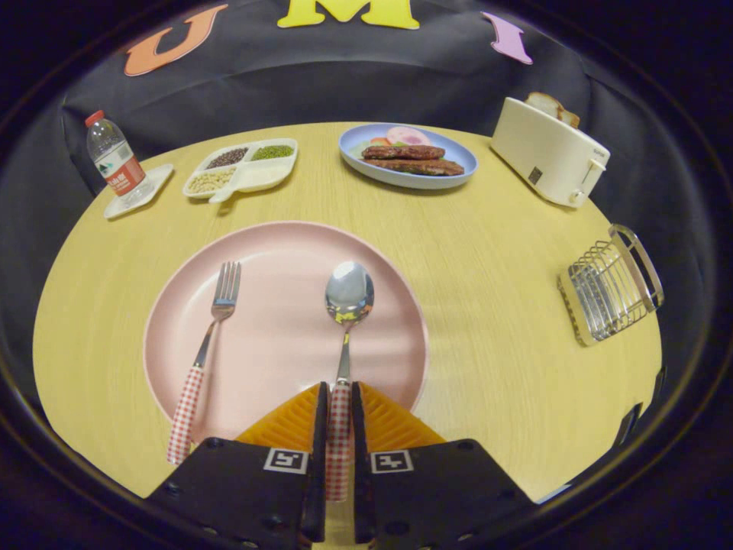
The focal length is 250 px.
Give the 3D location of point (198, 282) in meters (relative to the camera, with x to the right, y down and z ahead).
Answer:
(-0.136, 0.006, 0.168)

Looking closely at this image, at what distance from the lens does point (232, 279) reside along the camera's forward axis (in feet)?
0.59

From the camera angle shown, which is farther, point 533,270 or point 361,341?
point 533,270

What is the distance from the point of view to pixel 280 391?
13.6 cm

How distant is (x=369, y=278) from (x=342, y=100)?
0.55m

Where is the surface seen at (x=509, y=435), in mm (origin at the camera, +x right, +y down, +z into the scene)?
(117, 140, 124)

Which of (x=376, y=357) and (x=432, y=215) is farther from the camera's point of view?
(x=432, y=215)

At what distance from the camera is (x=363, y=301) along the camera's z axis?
6.68 inches

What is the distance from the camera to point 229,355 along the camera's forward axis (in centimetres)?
14.5

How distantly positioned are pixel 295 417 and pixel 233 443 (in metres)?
0.04

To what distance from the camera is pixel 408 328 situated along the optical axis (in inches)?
6.29

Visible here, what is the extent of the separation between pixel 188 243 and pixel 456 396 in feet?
0.97

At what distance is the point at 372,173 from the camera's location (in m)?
0.26

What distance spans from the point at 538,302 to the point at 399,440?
20.5 centimetres

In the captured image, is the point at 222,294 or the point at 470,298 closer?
the point at 222,294

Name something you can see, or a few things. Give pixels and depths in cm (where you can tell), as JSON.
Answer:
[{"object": "wire cutlery holder", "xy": [609, 286]}, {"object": "toaster", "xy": [548, 153]}, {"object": "fork", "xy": [191, 399], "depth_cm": 10.1}, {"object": "pink plate", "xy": [285, 321], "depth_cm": 16.7}, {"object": "water bottle", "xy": [113, 159]}, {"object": "divided tray", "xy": [240, 169], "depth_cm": 26.6}]

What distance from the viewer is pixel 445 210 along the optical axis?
0.872 feet

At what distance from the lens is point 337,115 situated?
48.0 cm
